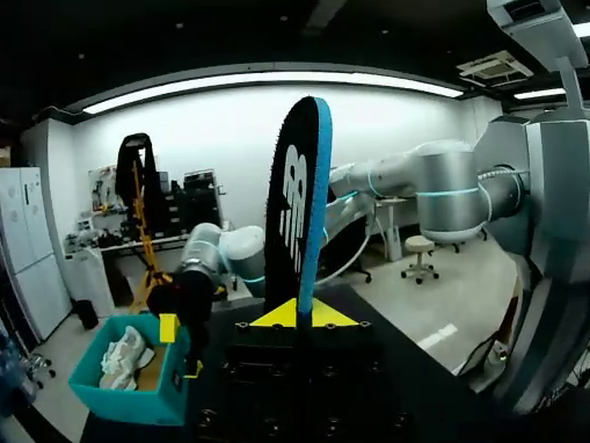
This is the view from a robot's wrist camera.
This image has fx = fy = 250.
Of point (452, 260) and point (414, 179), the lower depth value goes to point (414, 179).
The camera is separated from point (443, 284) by 215 cm.
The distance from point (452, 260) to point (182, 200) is 332 cm.
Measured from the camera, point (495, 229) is 49 cm away.
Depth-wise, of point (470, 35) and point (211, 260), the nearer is point (211, 260).
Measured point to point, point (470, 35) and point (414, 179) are 390 cm apart.
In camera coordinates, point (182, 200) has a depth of 256 cm.
